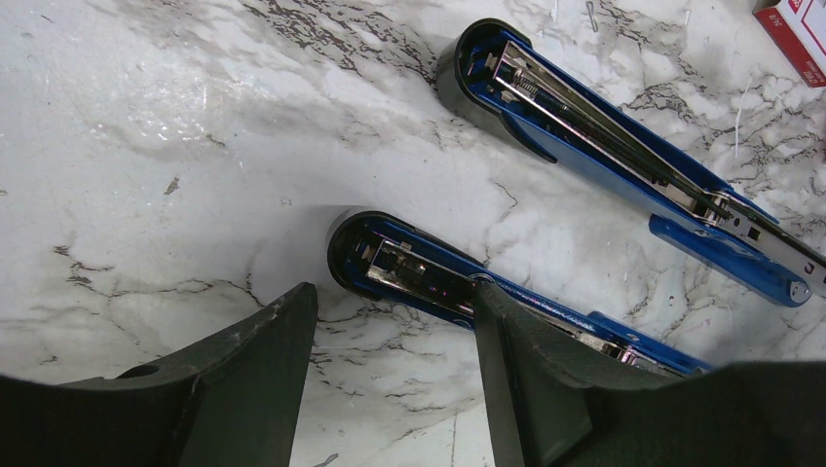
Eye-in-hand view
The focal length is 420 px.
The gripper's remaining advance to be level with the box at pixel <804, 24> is thirteen centimetres.
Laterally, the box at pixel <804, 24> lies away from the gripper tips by twenty centimetres to the right.
